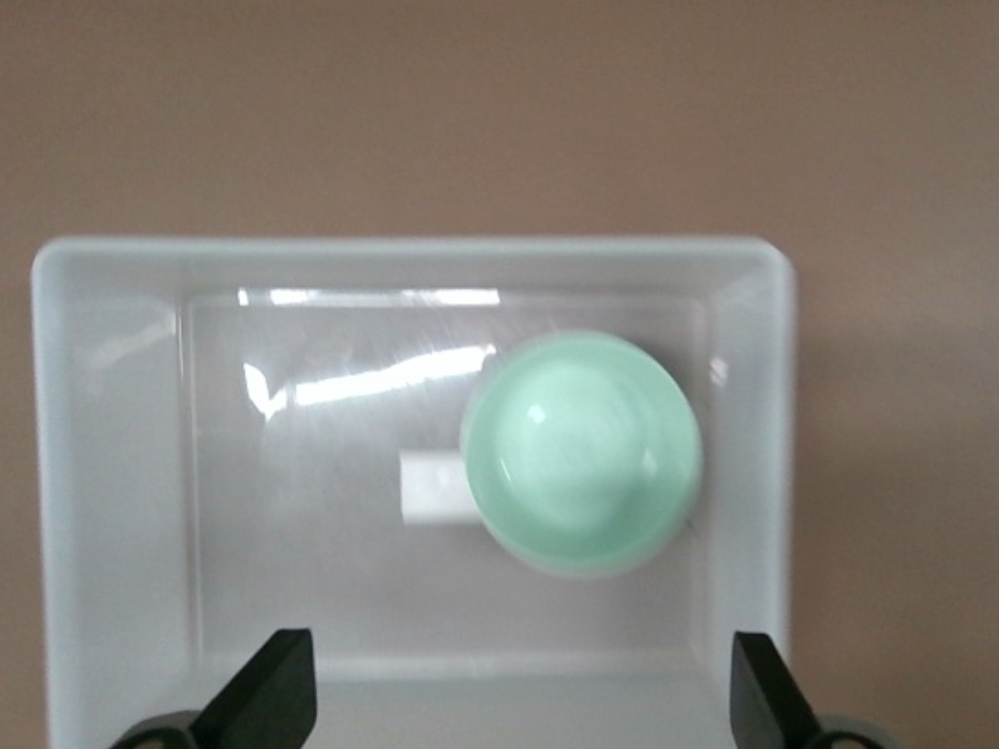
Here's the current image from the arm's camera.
Sorting the image centre and the box seen at column 86, row 510 by x ascending, which comes first, the object or the centre?
the object
Would someone who claims the box seen at column 86, row 510 lies left of the image centre be mistaken?
no
